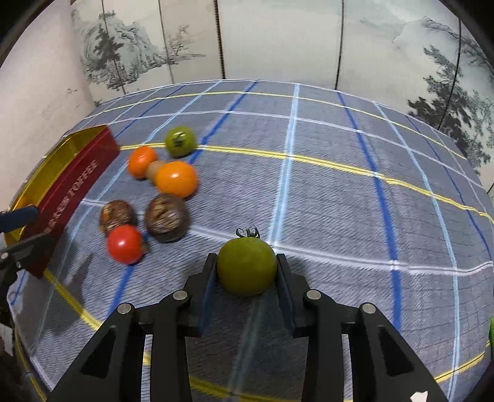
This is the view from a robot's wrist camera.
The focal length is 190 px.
In the image, the red tomato located at 124,242 is, relative to the green tomato located at 246,264, on the left.
toward the orange located at 175,177, the camera-relative depth direction for the green tomato located at 246,264: farther
Along the image's vertical axis, the red tomato located at 124,242 is displaced from the orange located at 175,177 in this direction: down.
The answer for where the green tomato located at 246,264 is vertically in the image relative to the orange located at 175,177 is down.
